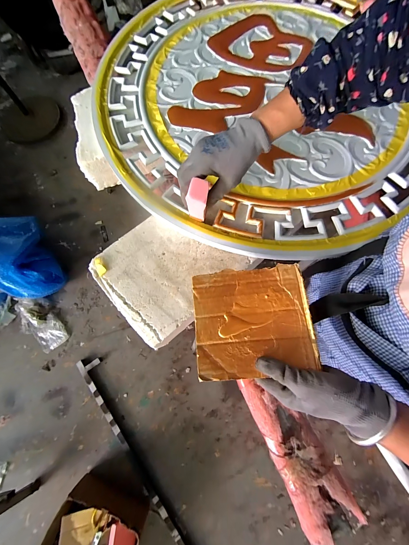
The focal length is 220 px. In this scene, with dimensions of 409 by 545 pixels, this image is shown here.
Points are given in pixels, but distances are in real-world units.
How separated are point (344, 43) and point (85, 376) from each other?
145.3 cm

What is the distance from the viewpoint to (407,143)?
1.525ft

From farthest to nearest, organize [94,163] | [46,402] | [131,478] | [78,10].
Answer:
[46,402]
[131,478]
[78,10]
[94,163]

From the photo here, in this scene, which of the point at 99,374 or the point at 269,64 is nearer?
the point at 269,64

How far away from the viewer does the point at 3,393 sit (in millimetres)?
1176

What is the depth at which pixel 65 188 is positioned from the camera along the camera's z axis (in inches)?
59.41

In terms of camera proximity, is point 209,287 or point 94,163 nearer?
point 209,287

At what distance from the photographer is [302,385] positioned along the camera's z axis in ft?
0.839

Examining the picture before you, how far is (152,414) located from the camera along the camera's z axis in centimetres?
111.1

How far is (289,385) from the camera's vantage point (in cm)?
26.8

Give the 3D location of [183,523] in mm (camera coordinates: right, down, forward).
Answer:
(-95, 1154, 1017)

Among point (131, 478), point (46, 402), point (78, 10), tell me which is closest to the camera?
point (78, 10)

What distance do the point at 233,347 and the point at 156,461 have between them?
45.42 inches

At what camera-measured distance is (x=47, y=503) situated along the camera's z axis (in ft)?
3.611

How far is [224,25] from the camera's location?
583mm

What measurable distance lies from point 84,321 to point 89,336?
0.303 ft

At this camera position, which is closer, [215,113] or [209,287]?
[209,287]

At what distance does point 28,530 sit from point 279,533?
120.1 centimetres

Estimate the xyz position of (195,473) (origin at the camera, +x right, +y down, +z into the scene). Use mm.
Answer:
(-43, 949, 1046)

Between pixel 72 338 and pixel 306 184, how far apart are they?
4.447 feet

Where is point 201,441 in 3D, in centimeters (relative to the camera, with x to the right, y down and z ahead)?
(-1.3, 82.0, 107.4)

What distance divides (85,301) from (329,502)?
1320 mm

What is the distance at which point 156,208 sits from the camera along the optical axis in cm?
42.1
